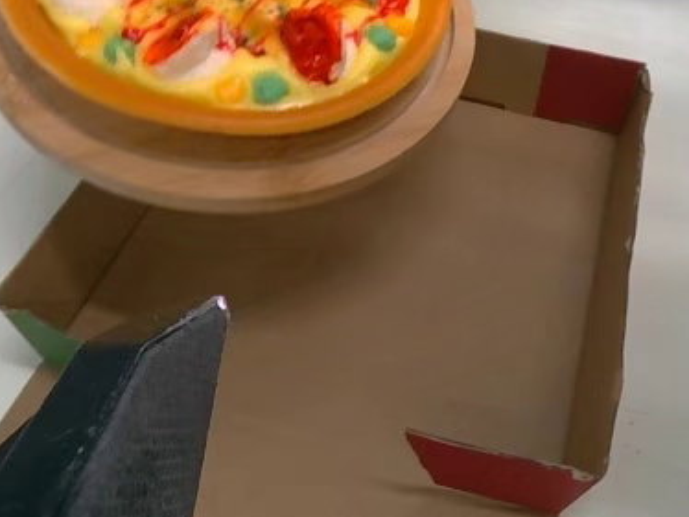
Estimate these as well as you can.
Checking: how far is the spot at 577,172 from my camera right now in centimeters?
I'd estimate 35.3 centimetres.
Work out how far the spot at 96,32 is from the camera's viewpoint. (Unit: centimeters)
Roughly 24.9 centimetres from the viewpoint.
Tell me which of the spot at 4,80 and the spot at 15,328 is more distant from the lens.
Looks like the spot at 15,328.
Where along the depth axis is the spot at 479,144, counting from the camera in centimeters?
Close to 36.7 centimetres.
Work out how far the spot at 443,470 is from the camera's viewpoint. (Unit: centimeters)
It's 25.1 centimetres away.
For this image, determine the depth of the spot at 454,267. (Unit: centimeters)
About 32.1 centimetres from the camera.
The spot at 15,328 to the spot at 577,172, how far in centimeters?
The distance is about 26.4 centimetres.
